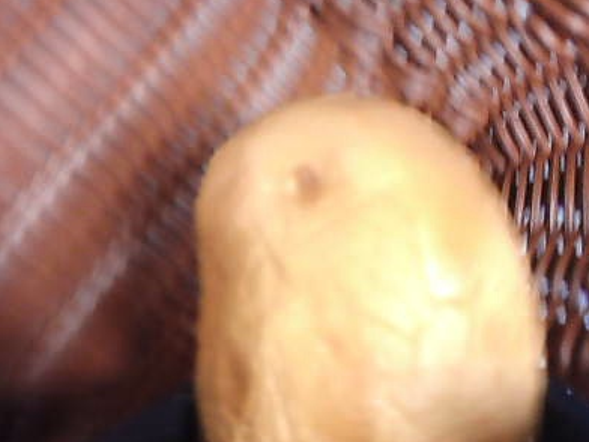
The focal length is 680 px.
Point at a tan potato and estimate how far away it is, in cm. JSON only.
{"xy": [373, 376], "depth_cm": 9.6}
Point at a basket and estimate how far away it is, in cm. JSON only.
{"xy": [75, 68], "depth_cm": 21.4}
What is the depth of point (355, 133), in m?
0.11
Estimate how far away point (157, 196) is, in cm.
22.4
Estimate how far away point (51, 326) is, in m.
0.20
